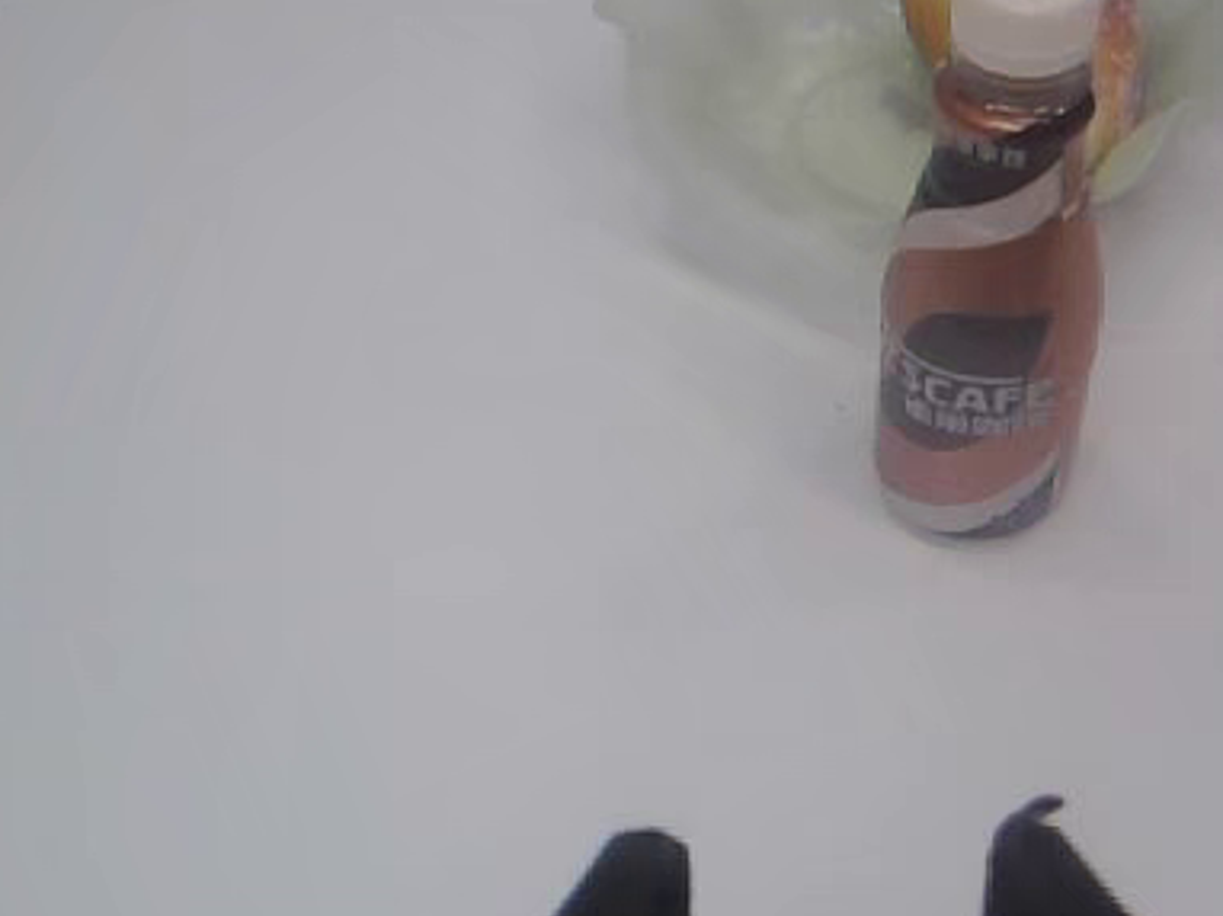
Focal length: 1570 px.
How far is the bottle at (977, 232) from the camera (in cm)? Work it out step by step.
True size ~ 4.8 cm
Edge pixels: (900, 229), (1095, 238)
Size in the image = sqrt((1095 - 900)**2 + (238 - 229)**2) = 195 px
Distance = focal length * true size / size in the image = 1570 * 4.8 / 195 = 38.6 cm
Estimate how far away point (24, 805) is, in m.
0.40
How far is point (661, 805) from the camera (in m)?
0.40
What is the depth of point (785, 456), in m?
0.47
